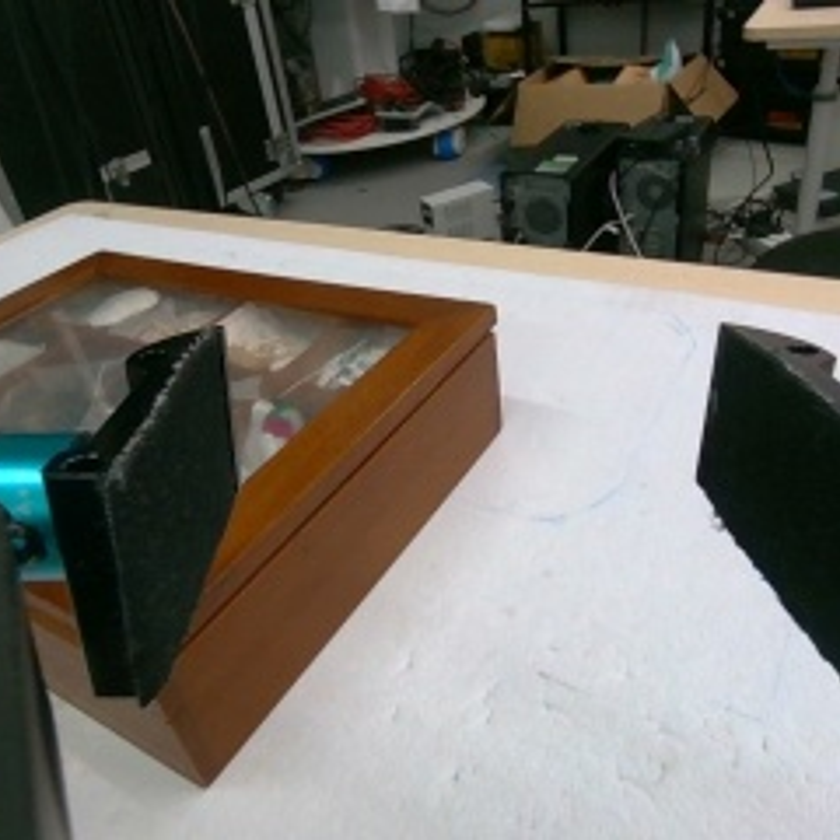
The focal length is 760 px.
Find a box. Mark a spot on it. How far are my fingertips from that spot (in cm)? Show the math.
Where the fingertips would meet: pixel (469, 463), depth ≈ 11.2 cm
Box: pixel (582, 89), depth ≈ 241.1 cm
Forward = object depth - fingertip depth = 241.1 - 11.2 = 229.9 cm
Right of the fingertips ≈ 54.3 cm
Down from the fingertips ≈ -105.5 cm
Distance = √(forward² + right² + down²) = √(229.9² + 54.3² + (-105.5)²) = 258.7 cm
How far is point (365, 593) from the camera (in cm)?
27.5
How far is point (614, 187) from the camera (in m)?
1.699
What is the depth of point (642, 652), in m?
0.241
